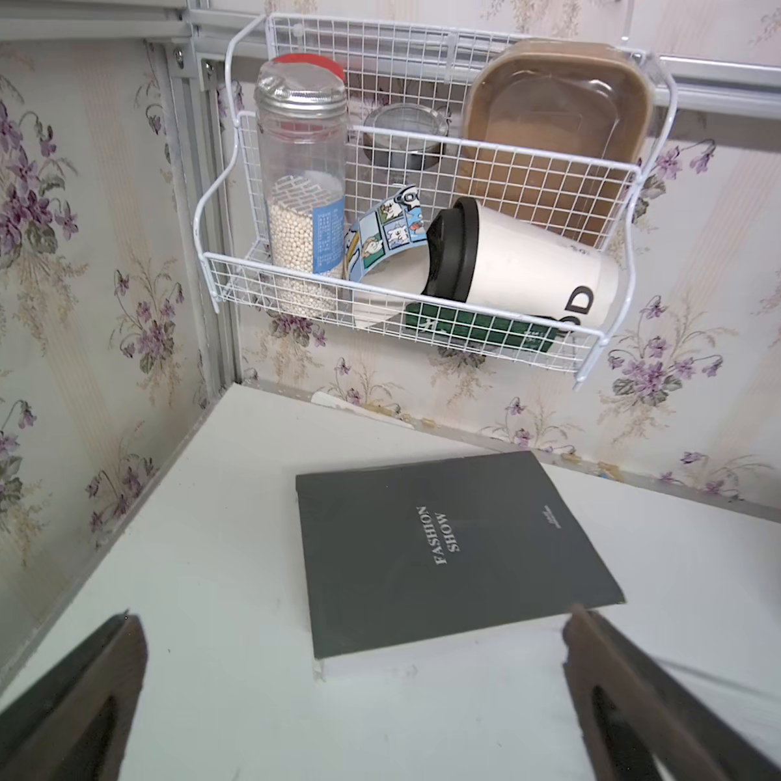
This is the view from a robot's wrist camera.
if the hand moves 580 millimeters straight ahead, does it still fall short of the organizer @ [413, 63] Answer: No
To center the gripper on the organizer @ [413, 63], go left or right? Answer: Right
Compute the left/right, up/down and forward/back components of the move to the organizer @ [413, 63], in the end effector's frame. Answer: 50 millimeters right / 149 millimeters up / 387 millimeters forward
